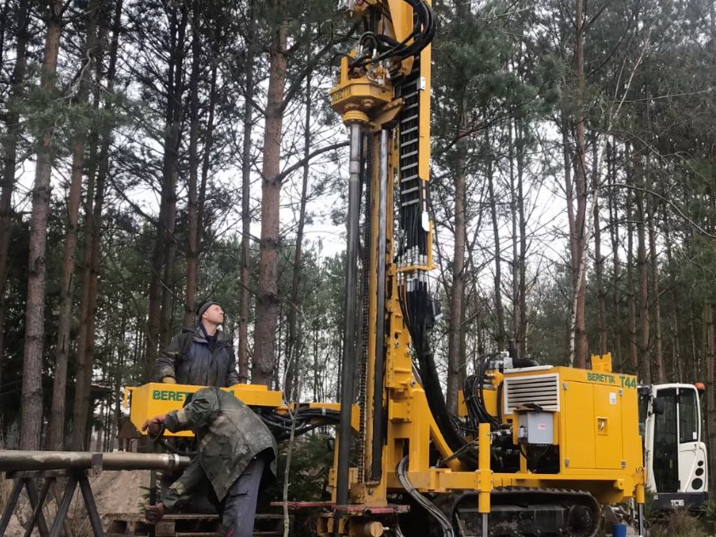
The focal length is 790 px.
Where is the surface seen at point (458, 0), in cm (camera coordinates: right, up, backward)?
(164, 437, -1281)

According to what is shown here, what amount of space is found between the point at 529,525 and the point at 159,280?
11516 millimetres

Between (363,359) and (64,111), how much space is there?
482 cm

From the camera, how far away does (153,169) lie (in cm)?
1809

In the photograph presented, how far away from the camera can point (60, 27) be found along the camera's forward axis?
12742mm

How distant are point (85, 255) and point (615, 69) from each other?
13447 millimetres

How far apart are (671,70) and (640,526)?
12.9 meters

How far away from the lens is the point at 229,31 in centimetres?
1419

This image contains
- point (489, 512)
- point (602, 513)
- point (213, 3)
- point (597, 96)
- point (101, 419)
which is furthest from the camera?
point (101, 419)

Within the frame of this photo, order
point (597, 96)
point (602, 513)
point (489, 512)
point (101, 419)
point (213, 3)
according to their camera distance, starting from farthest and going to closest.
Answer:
1. point (101, 419)
2. point (597, 96)
3. point (213, 3)
4. point (602, 513)
5. point (489, 512)

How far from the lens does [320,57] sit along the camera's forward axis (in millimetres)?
10728

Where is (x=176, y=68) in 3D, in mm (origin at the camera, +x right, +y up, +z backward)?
(-4116, 4544, -17978)

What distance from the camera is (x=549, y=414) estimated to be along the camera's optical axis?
28.5 feet

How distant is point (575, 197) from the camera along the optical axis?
19.9 meters

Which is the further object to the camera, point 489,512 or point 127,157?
point 127,157

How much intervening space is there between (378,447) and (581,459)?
2.65 metres

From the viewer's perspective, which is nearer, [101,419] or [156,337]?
[156,337]

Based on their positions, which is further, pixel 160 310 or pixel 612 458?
pixel 160 310

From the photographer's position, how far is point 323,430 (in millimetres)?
9595

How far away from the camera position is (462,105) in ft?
42.0

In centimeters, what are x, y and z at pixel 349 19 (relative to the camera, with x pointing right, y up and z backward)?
(-10, 299, -945)

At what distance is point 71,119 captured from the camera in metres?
9.55

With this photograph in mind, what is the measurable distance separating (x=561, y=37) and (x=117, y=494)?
1428 centimetres
